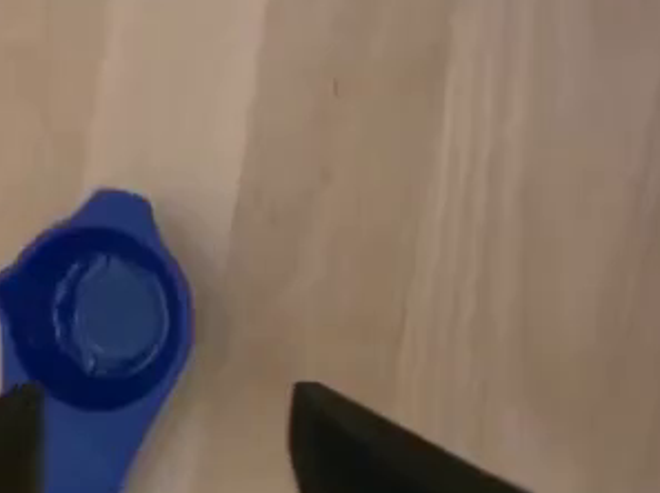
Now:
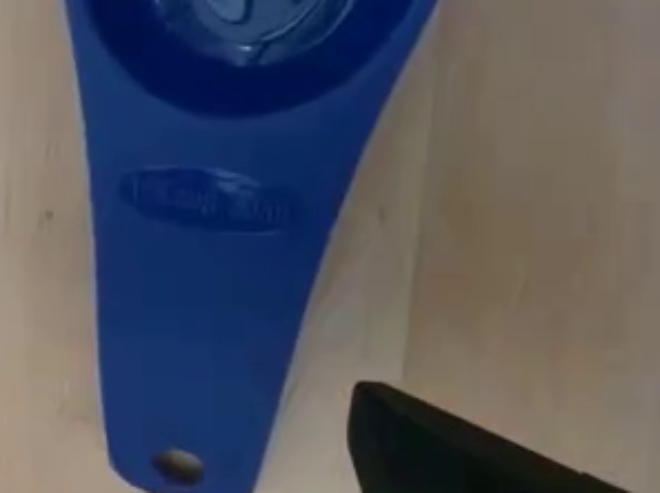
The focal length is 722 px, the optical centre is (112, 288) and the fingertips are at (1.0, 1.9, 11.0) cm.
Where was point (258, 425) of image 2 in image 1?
out of view
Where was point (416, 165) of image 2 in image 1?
[191, 448]
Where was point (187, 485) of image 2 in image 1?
out of view
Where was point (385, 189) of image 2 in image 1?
[174, 457]
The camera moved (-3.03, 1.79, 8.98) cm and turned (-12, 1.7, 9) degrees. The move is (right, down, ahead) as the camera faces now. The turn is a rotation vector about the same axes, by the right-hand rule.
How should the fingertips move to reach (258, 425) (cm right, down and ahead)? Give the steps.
Same point in image 1: out of view, so can't triangulate
Depth by eye ≈ 12.7 cm
Right of the camera = (x - centre x) * depth / focal length = (258 - 112) * 12.7 / 722 = 2.6 cm
Down from the camera = (y - centre y) * depth / focal length = (425 - 288) * 12.7 / 722 = 2.4 cm
From the fingertips = (right, down, depth) - fingertips = (2.6, 2.4, 12.7) - (1.0, 1.9, 11.0) = (1.6, 0.5, 1.7) cm
Between the fingers? maybe
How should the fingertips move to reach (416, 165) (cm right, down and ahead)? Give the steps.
Same point in image 1: (191, 448)
Lens distortion: small
With the camera's turn undone = (191, 448) rotated by (12, -1.7, -9) degrees = (180, 282)
Parallax in x = 180 - 416 = -236 px
Pixels from centre = 180 - 112 = 68 px
Depth = (focal length * move right - pixels from centre * move ahead) / parallax = (722 * (-3.03) - 68 * 8.98) / (-236) = (-2187.66 - 610.64) / (-236) = -2798.3 / (-236) = 11.9 cm
Right of the camera = (x - centre x) * depth / focal length = (416 - 112) * 11.9 / 722 = 5.0 cm
Down from the camera = (y - centre y) * depth / focal length = (165 - 288) * 11.9 / 722 = -2.0 cm
From the fingertips = (right, down, depth) - fingertips = (5.0, -2.0, 11.9) - (1.0, 1.9, 11.0) = (4.0, -3.9, 0.9) cm
Between the fingers? no
